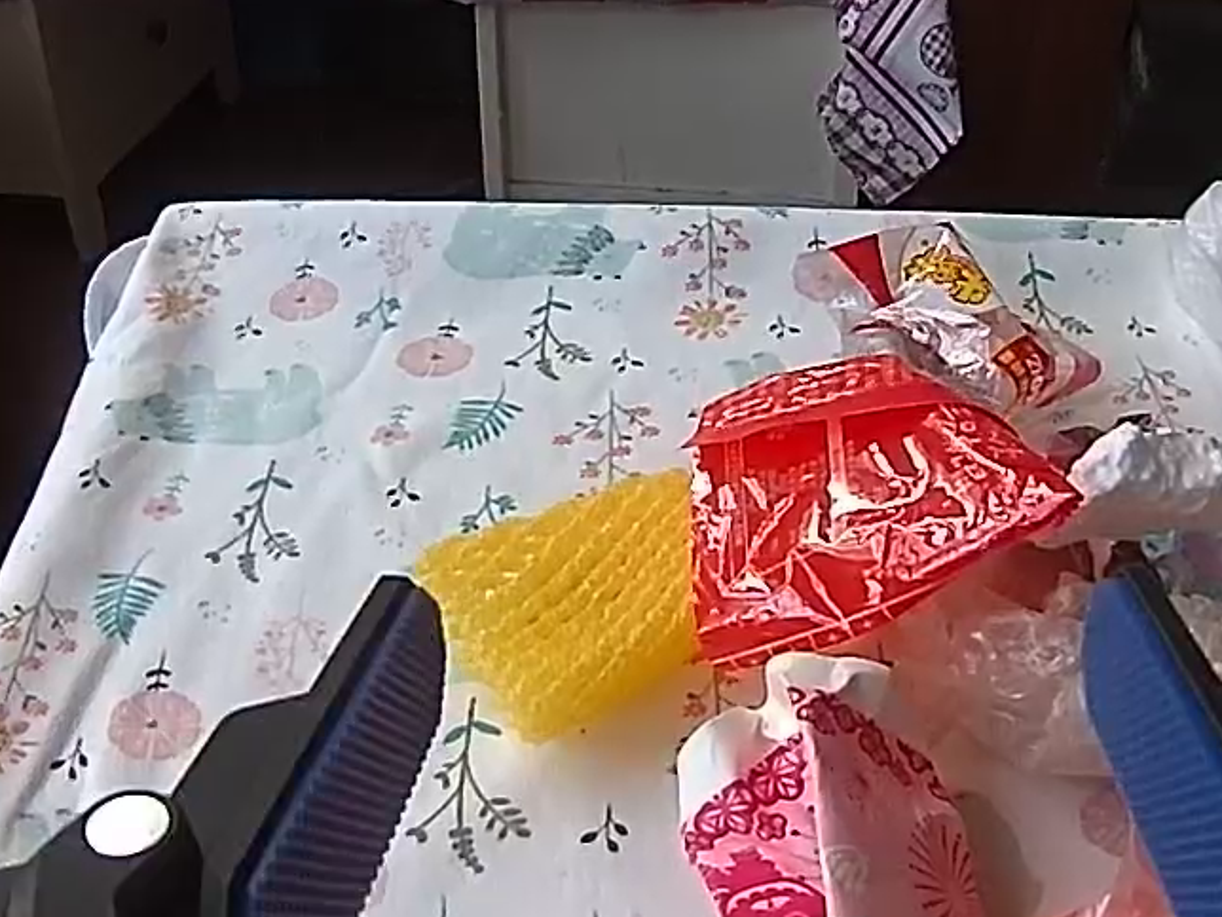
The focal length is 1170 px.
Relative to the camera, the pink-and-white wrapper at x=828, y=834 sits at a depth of 18.7 centimetres.
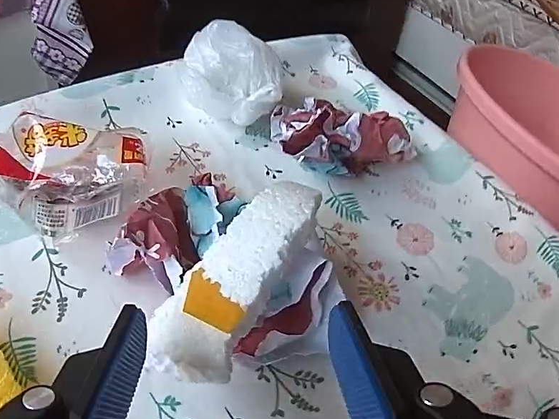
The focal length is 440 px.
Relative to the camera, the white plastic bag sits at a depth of 24.2 centimetres.
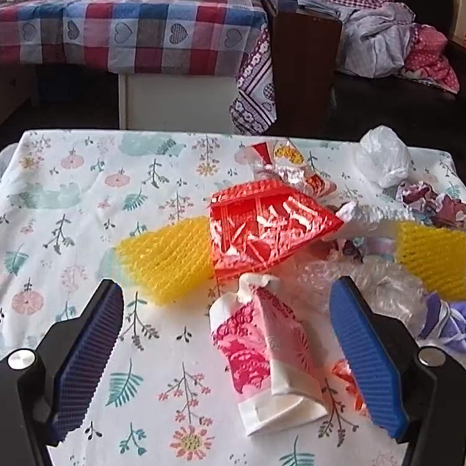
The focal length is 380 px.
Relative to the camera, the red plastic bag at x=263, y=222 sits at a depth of 25.3 centimetres.
